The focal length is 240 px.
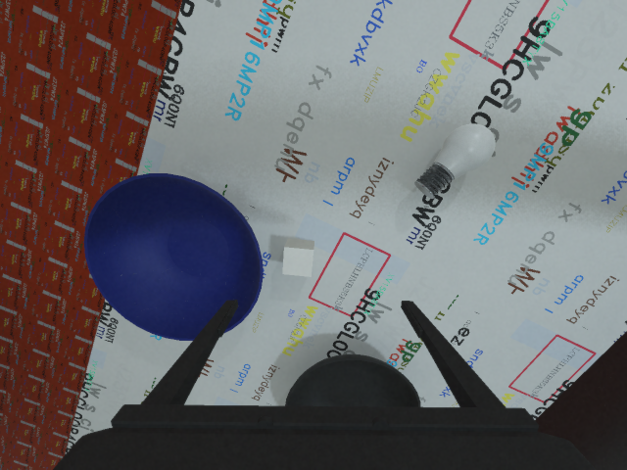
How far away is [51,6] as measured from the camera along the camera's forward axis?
2.677 ft

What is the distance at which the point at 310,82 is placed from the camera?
0.240 m

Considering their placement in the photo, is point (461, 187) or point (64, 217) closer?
point (461, 187)

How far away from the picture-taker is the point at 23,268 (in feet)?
3.608

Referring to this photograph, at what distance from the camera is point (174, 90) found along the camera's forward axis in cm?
24.6

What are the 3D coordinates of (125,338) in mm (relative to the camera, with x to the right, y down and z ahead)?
(-261, 144, 334)

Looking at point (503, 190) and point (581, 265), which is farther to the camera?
point (581, 265)

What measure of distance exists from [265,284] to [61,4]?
126.6 centimetres

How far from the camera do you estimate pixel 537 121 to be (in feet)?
0.794

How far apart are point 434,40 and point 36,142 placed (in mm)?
1409

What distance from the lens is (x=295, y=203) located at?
273 millimetres

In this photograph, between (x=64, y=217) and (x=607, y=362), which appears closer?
(x=607, y=362)

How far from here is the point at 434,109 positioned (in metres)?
0.242

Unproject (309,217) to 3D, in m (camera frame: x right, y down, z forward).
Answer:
(-0.005, -0.020, 0.278)

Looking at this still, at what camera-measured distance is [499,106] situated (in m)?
0.239

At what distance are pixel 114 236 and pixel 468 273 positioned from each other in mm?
405

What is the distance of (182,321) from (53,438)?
6.813 feet
